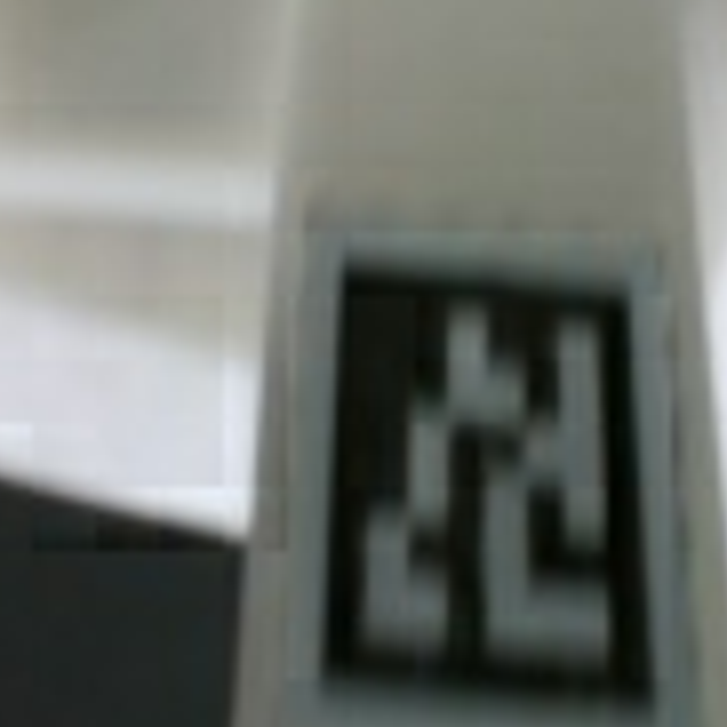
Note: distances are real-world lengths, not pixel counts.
Measure point (219, 723) to point (419, 603), straight line. Round it.
The distance is about 16cm.
distance camera point (651, 539)
Round it.
Depth: 8cm.
Give the depth of point (171, 507) relative to the camera. Round it.
Around 16cm.
I need to know if point (219, 723) is closer than 20cm to the camera. Write 1 for yes and 0 for no.
0
Determine whether point (83, 195) or point (419, 603) is closer to the camera.
point (419, 603)
How far is it from point (59, 299) over to point (171, 507)? Round it.
That's roughly 2cm.
Could you estimate how far point (131, 275) is from the camera? Round it.
Depth: 14cm.
Give me the range from the camera to point (59, 299). Round it.
The depth is 14cm.
